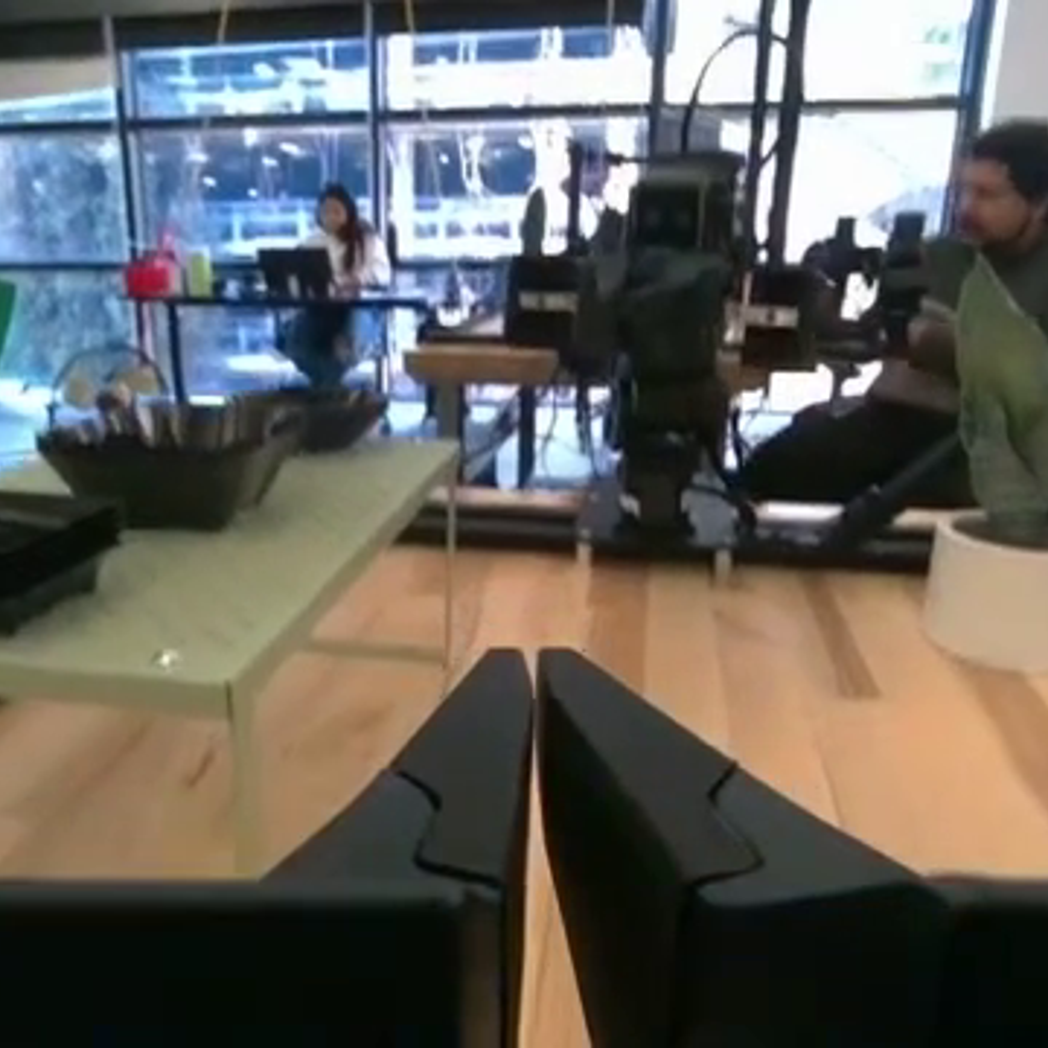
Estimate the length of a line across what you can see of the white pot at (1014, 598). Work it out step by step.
Physical size ≈ 7.3 cm
Opposite edges: (1005, 667), (1021, 548)
Size in the image = √((1021 - 1005)² + (667 - 548)²) = 120 px
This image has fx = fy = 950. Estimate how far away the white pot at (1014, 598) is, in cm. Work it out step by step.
Depth = focal length × physical size / size in the image = 950 × 7.3 / 120 = 57.8 cm
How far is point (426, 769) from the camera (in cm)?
7.4
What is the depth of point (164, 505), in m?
0.378
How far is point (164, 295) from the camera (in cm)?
413.4
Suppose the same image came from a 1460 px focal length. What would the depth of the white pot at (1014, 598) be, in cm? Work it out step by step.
Depth = focal length × physical size / size in the image = 1460 × 7.3 / 120 = 88.8 cm
